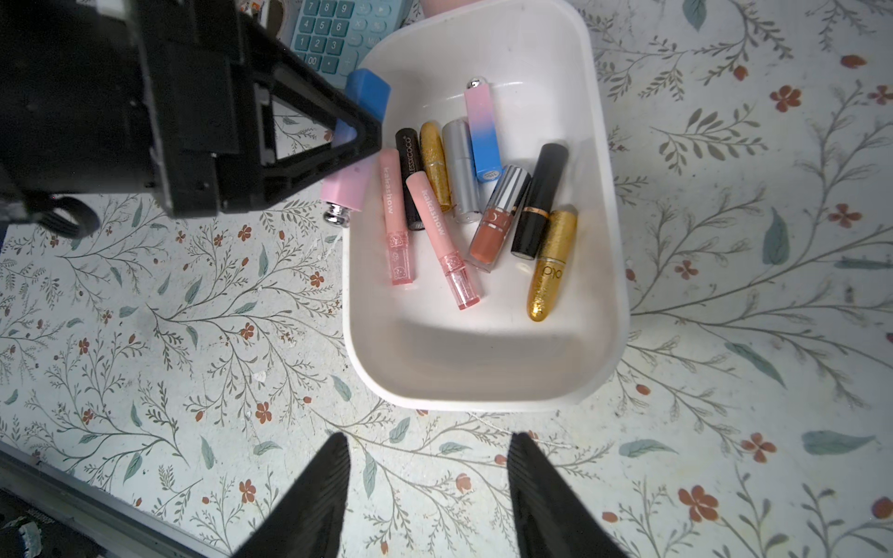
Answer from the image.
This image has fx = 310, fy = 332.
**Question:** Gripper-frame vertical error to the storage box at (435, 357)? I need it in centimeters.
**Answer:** Down: 8.0cm

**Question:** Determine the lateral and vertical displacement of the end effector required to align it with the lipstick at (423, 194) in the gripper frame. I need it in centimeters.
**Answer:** Left: 1.0cm, then up: 3.0cm

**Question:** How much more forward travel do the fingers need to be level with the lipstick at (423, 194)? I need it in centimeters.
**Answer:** 18.0cm

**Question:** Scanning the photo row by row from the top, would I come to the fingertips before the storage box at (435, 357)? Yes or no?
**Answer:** No

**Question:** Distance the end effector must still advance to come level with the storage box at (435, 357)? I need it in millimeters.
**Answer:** 133mm

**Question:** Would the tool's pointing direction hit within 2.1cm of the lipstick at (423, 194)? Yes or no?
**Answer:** No

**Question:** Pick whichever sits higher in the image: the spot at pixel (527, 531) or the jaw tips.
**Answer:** The jaw tips

